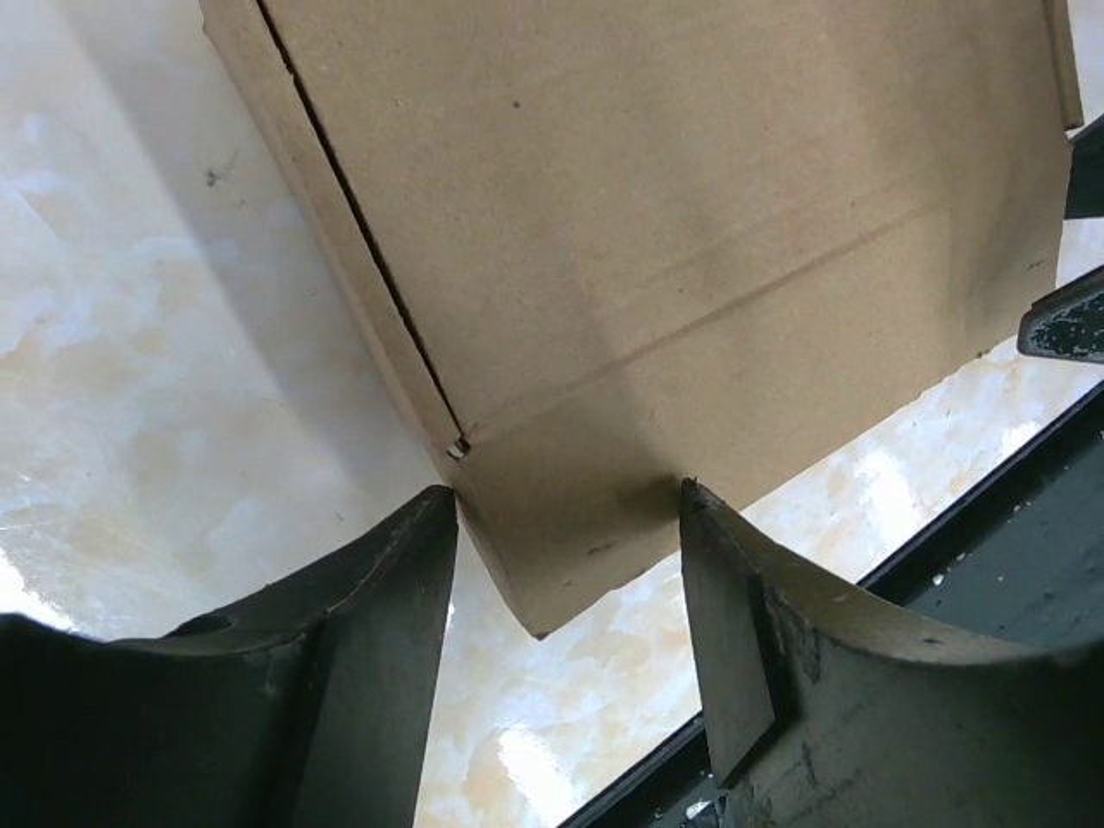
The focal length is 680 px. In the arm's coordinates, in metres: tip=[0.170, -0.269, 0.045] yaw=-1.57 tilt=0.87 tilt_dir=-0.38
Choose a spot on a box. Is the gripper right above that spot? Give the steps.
Box: pixel (646, 242)
Going straight down, the gripper lands at: (565, 501)
Gap right in the picture ≈ 0.009 m
Gap up in the picture ≈ 0.053 m
Picture right, in the arm's axes = (cos(yaw), sin(yaw)) = (cos(-1.57), sin(-1.57)) = (0.001, -1.000)
Picture up, in the arm's axes = (-sin(yaw), cos(yaw)) = (1.000, 0.001)
Move = gap right * picture right + gap up * picture up = 0.009 * (0.001, -1.000) + 0.053 * (1.000, 0.001) = (0.053, -0.009) m
Target = tip + move = (0.170, -0.269) + (0.053, -0.009) = (0.223, -0.278) m
Length of the move = sqrt(0.053^2 + (-0.009)^2) = 0.054 m
Lined up (within 0.02 m)? 0.054 >= 0.02, so no
